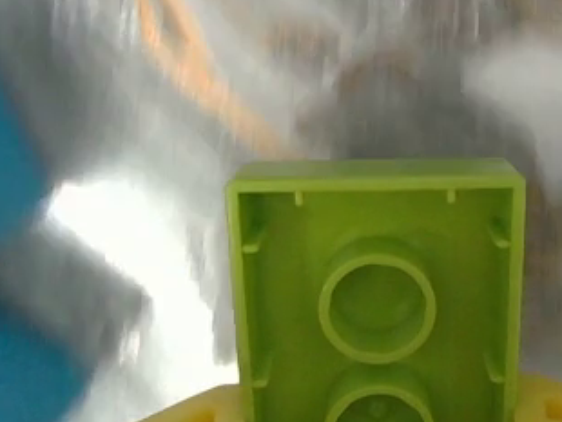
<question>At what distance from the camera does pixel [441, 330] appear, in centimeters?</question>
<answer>8.3 centimeters.</answer>
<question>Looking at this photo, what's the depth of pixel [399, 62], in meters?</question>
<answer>0.093 meters.</answer>
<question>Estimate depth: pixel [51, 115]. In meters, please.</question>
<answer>0.103 meters.</answer>
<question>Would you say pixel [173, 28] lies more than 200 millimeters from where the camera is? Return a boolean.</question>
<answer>False</answer>
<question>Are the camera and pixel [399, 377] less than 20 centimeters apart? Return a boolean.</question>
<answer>True</answer>
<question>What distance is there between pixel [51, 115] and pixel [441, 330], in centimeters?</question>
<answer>6.1 centimeters.</answer>
